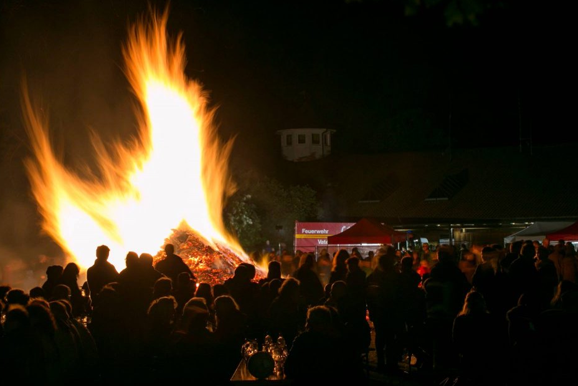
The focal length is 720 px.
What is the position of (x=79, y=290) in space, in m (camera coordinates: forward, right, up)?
(11.63, -3.37, -1.56)

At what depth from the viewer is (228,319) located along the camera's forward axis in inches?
305

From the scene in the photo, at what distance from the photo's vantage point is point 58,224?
813 inches

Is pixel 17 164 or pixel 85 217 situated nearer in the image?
pixel 85 217

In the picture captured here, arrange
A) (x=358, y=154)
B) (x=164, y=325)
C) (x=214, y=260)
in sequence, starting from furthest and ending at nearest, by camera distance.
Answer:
(x=358, y=154) → (x=214, y=260) → (x=164, y=325)

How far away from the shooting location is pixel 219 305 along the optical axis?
311 inches

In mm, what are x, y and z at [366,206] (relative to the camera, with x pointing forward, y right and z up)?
(46291, 4954, -835)

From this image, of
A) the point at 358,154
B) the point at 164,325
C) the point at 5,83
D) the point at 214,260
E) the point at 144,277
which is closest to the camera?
the point at 164,325

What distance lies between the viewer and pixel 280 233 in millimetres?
41189

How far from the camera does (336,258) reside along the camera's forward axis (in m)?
13.1

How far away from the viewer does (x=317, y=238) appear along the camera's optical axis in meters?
29.7

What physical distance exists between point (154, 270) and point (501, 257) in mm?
5705

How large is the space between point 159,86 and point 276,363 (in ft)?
44.5

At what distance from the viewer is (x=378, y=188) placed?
47.7 m

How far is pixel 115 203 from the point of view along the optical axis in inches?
769

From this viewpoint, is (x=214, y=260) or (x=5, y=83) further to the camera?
(x=5, y=83)

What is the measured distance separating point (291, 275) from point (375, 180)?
1420 inches

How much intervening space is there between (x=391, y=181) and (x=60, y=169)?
28.4 meters

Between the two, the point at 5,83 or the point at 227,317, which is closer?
the point at 227,317

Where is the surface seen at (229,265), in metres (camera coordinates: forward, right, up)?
(17.35, -1.43, -1.73)

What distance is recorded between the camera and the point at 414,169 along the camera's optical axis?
1901 inches

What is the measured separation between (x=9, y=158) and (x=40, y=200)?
4.29 m

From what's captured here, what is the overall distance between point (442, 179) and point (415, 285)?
116 feet
